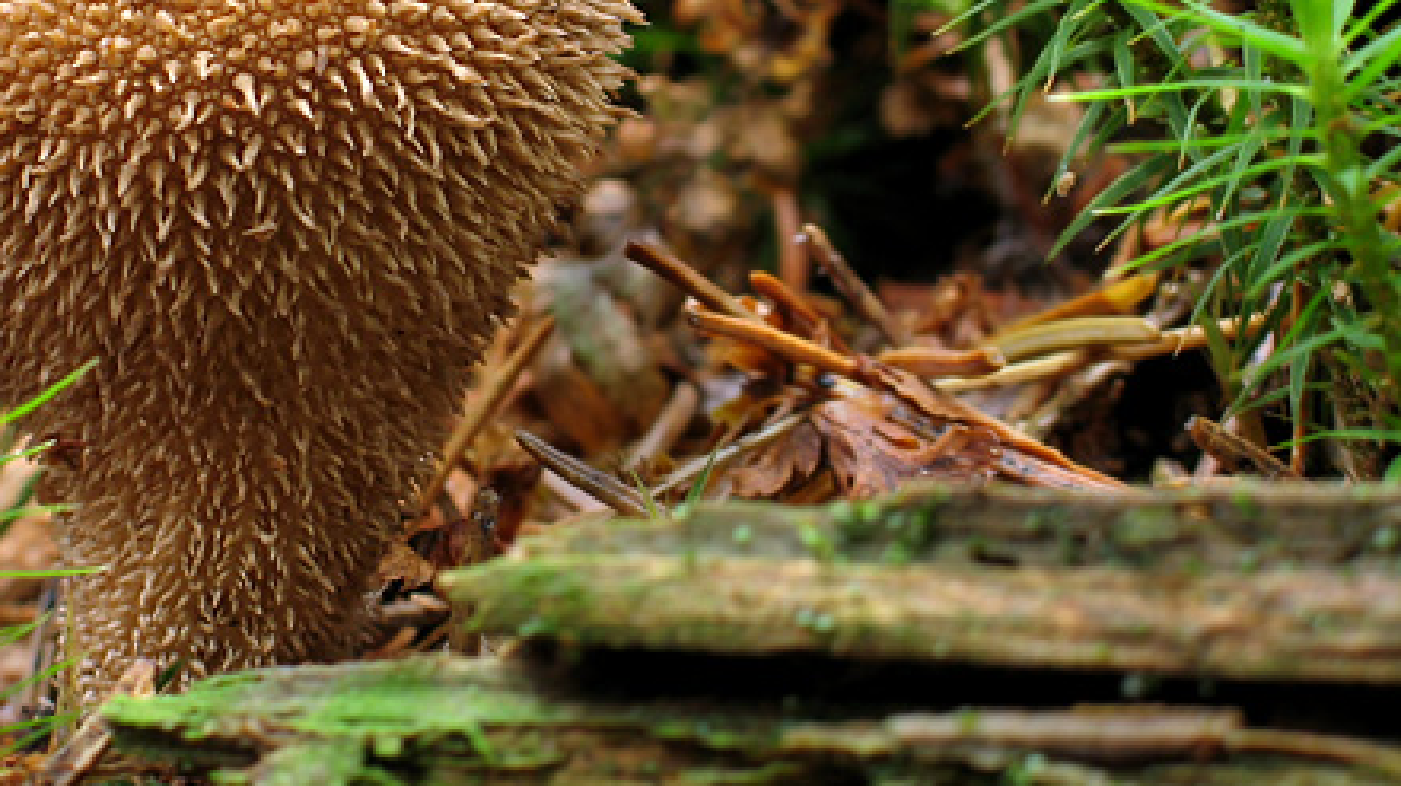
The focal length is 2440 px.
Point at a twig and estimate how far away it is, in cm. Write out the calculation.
Position in the image: (912, 399)
Edge pixels: (692, 310), (1125, 488)
Span in pixels = sqrt((1125 - 692)^2 + (488 - 310)^2) = 468 px
Physical span: about 2.6 cm
Depth = focal length * physical span / span in pixels = 2440 * 2.6 / 468 = 13.6 cm
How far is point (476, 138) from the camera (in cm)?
11.7
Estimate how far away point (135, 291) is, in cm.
11.8
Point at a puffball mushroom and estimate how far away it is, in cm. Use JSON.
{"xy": [221, 138], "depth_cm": 11.4}
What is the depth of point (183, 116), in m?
0.113
